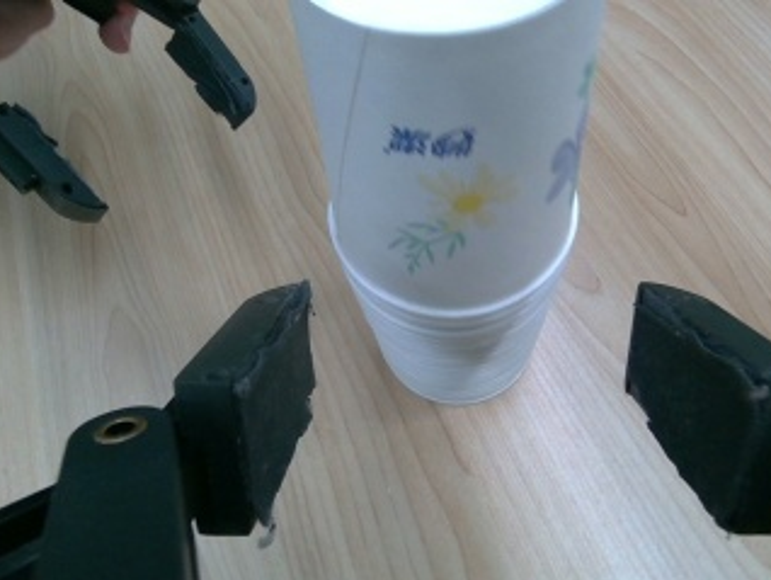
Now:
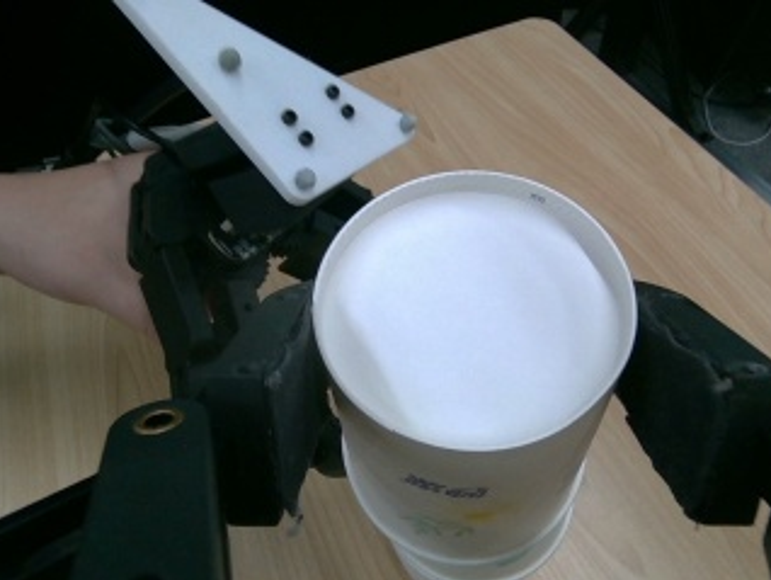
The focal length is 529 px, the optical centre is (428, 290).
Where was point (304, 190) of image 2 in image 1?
out of view
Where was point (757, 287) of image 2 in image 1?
out of view
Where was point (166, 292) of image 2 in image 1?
out of view
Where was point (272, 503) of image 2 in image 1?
on the gripper
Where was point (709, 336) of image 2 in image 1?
on the gripper
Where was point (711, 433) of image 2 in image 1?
on the gripper
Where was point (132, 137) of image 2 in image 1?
out of view
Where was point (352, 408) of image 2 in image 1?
on the gripper
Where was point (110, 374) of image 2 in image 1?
hidden
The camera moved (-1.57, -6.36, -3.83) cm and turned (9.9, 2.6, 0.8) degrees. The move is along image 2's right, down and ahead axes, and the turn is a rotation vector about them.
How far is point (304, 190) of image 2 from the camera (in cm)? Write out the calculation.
In image 1: out of view, so can't triangulate
Depth ≈ 14.0 cm
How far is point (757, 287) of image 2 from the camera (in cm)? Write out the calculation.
In image 1: out of view, so can't triangulate
Depth ≈ 36.2 cm
